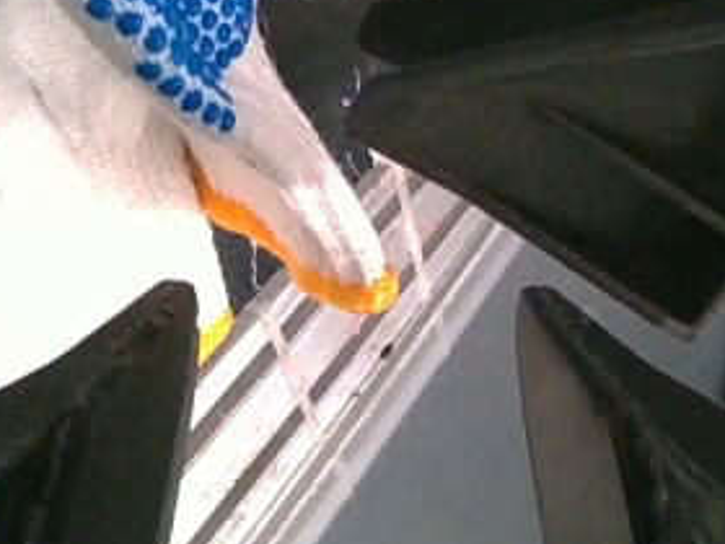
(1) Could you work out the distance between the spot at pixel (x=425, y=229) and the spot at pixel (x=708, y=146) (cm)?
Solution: Roughly 16.4 centimeters.
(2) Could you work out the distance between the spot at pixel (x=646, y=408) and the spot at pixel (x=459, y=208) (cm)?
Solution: Roughly 27.6 centimeters.
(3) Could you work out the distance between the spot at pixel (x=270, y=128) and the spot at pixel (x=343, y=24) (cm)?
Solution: Roughly 13.0 centimeters.
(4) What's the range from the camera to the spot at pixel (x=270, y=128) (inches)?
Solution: Roughly 6.2 inches.
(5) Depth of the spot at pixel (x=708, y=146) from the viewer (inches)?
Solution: Roughly 7.6 inches.
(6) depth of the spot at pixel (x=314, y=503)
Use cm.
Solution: Roughly 32.6 centimeters.
